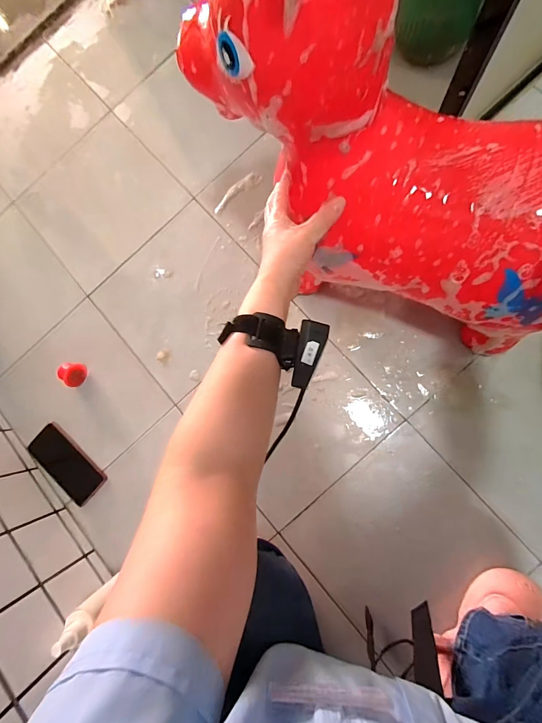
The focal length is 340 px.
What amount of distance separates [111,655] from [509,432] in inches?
24.22

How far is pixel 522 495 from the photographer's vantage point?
0.545m

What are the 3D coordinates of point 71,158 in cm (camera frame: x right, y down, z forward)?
(-43.4, -44.1, 73.2)

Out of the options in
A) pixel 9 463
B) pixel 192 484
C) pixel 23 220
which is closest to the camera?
pixel 192 484

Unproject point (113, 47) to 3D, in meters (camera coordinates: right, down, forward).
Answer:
(-0.350, -0.696, 0.748)

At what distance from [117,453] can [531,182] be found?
2.380 feet

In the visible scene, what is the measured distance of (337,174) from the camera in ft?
1.218

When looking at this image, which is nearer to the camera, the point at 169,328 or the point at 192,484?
the point at 192,484

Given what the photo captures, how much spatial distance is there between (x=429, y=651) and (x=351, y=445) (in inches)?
11.31

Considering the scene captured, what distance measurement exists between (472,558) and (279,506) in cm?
32.4

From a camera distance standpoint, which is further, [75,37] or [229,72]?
[75,37]

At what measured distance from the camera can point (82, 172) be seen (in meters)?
0.723

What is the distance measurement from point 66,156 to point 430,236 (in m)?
0.779

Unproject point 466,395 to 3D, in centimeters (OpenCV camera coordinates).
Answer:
(33.4, 5.8, 57.5)

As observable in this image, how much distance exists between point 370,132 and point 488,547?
629 mm

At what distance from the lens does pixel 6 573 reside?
1.564 ft

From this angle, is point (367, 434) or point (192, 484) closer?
point (192, 484)

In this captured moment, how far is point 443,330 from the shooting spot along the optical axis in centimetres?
59.8

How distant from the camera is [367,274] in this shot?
1.506 feet

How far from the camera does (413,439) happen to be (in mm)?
577

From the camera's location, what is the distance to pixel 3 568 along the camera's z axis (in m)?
0.477

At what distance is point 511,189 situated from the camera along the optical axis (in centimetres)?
34.4

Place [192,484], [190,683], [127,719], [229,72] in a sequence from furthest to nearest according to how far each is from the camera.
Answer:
[229,72]
[192,484]
[190,683]
[127,719]
